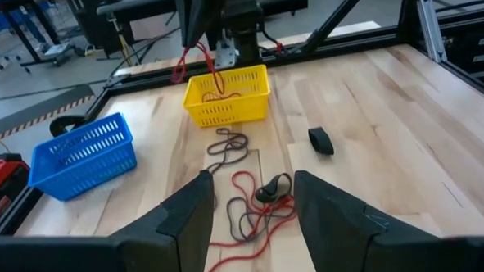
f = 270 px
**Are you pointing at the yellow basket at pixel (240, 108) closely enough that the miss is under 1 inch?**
no

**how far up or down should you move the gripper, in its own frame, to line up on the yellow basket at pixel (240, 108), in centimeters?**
It's 5.8 centimeters down in the gripper's frame.

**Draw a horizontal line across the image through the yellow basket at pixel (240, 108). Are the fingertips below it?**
Yes.

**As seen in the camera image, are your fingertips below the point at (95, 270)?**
No.

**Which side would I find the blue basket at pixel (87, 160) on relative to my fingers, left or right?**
The blue basket at pixel (87, 160)? left.

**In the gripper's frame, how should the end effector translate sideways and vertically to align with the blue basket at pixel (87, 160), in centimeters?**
The gripper should go 21.8 centimeters left and 11.0 centimeters down.

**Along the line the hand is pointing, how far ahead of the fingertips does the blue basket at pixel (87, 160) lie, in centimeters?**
24.8 centimeters ahead.

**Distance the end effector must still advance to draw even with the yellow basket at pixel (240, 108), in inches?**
Approximately 13.8 inches.

